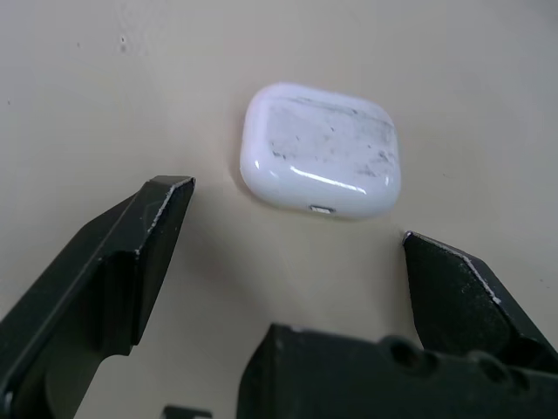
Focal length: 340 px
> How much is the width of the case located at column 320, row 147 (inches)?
1.8 inches
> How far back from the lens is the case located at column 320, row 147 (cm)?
9.3 centimetres
